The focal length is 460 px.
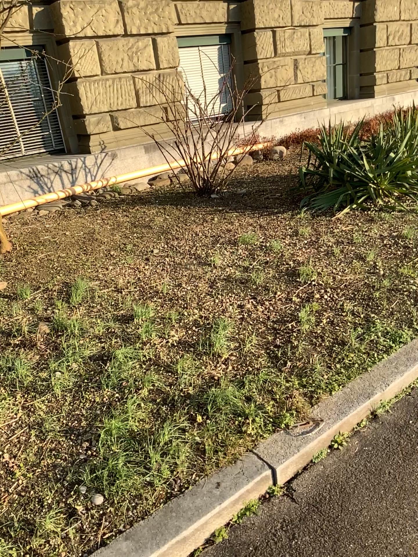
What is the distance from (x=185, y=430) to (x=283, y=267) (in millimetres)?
1850

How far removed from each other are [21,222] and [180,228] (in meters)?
1.76

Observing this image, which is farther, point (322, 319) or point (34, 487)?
point (322, 319)

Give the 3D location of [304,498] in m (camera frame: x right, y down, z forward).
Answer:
(0.37, 0.86, 1.75)

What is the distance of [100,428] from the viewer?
2.07 m

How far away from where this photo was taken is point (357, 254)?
3.66 meters

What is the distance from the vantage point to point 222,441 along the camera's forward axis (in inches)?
76.1

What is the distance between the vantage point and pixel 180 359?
8.13 ft

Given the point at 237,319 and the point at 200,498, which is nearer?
the point at 200,498

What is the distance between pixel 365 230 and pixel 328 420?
2.51m

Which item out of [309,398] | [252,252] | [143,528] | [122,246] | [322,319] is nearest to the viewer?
[143,528]

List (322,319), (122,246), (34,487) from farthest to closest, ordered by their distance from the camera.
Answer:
(122,246) → (322,319) → (34,487)

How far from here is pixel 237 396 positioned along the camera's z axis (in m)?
2.18

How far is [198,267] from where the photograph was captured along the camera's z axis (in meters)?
3.70

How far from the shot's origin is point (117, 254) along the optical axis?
159 inches

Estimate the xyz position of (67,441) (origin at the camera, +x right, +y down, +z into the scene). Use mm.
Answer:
(-622, 750, 2041)

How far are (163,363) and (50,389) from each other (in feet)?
1.93

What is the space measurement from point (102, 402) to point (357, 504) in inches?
47.8

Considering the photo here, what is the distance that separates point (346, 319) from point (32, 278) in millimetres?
2367

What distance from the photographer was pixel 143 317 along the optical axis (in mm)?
2904

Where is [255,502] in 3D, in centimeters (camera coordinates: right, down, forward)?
(18, 88, 176)

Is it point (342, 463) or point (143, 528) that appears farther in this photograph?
point (342, 463)

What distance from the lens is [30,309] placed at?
10.3 feet
